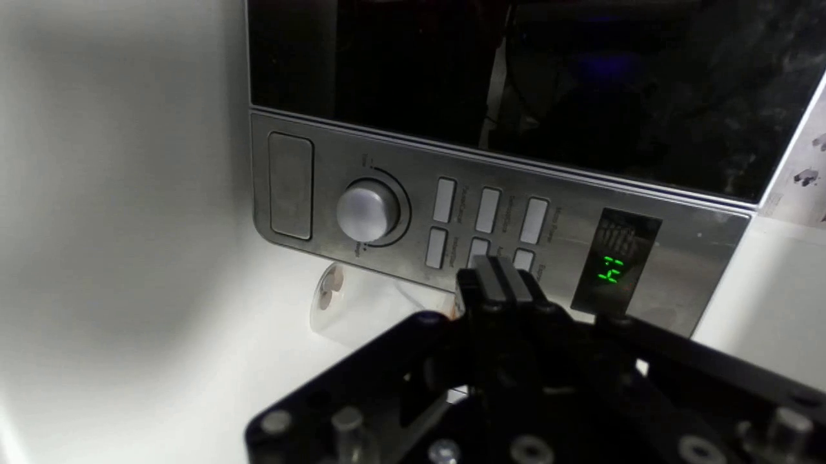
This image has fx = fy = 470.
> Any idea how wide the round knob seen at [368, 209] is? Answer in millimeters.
~33 millimeters.
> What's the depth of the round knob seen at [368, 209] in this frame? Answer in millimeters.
~237 millimeters.
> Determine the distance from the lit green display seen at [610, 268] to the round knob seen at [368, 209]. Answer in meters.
~0.118 meters.
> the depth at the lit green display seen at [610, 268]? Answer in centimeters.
~21.4 centimeters.
